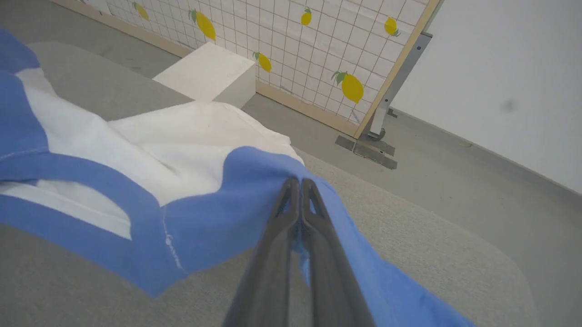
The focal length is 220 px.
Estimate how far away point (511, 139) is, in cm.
80.1
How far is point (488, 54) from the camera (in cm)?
65.7
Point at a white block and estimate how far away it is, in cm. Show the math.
Position in the image: (211, 75)
Endpoints: (179, 61), (254, 93)
Size in pixels = sqrt((254 - 179)^2 + (93 - 61)^2) = 82 px
Actual size: about 29.9 cm
Depth = focal length * actual size / size in pixels = 220 * 29.9 / 82 = 80.2 cm
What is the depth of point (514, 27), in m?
0.583
